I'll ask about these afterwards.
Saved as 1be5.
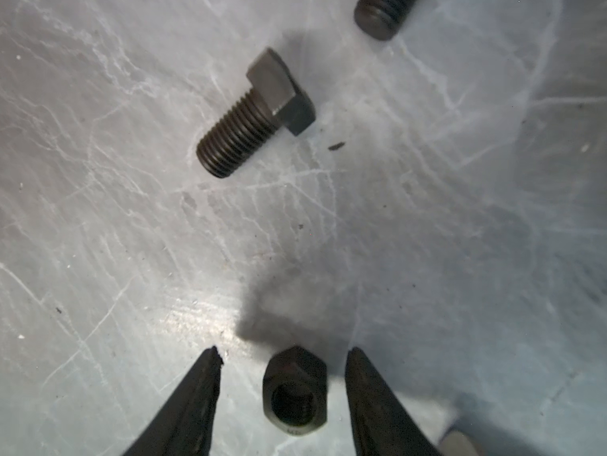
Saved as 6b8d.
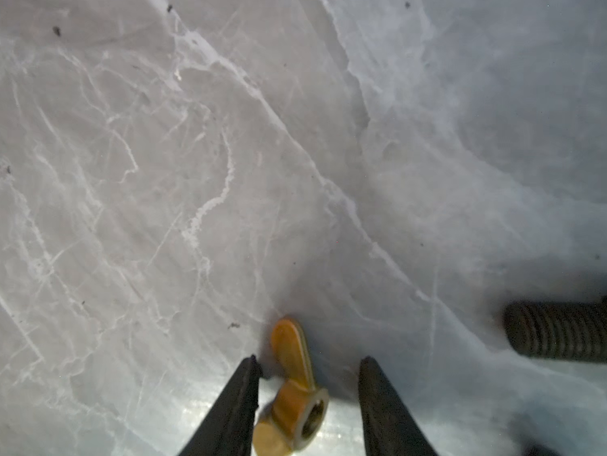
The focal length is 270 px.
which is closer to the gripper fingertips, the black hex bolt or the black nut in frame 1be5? The black nut.
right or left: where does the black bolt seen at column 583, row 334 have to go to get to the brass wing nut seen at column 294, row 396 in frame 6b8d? Left.
